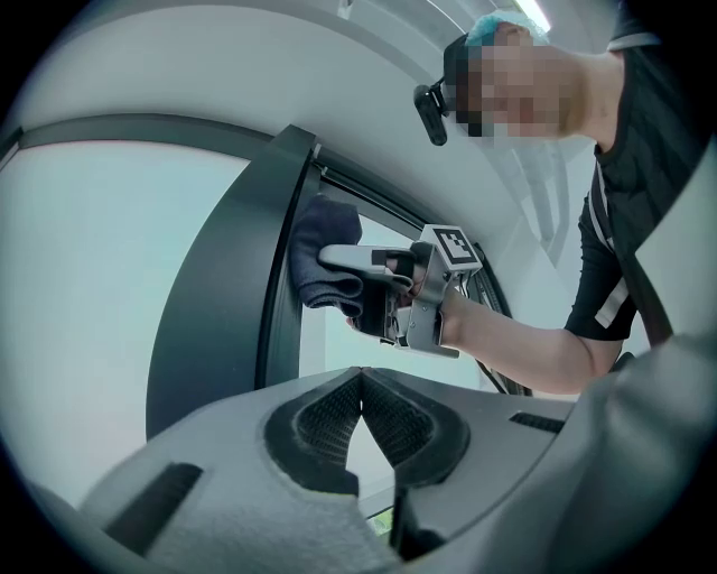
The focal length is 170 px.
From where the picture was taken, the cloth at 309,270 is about 6.9 in away.
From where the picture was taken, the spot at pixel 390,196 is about 16.4 in away.
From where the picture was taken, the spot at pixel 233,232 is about 5.8 in away.
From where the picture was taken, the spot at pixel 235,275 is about 5.3 in away.
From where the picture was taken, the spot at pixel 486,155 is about 15.6 in away.
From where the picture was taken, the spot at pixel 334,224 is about 7.7 in away.
